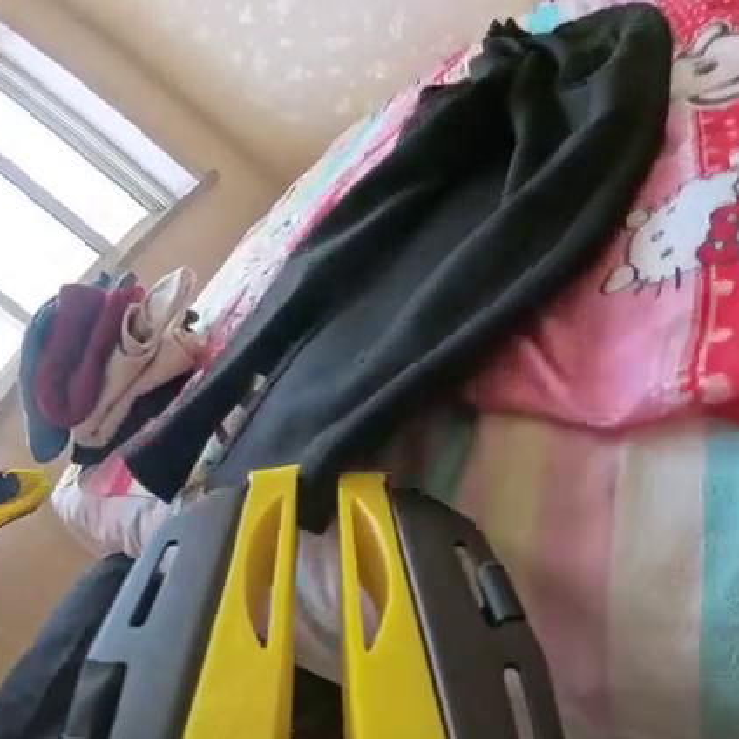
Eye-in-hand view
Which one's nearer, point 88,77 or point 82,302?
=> Point 82,302 is the nearer one.
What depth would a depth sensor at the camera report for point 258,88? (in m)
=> It's 2.12 m away.
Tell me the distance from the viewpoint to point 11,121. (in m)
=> 1.92 m or so.
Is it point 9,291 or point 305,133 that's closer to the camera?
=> Point 9,291, by the look of it.
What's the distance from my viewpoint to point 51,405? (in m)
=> The depth is 0.76 m.
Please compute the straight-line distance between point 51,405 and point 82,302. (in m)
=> Roughly 0.19 m in a straight line.
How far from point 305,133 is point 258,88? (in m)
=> Estimated: 0.31 m.
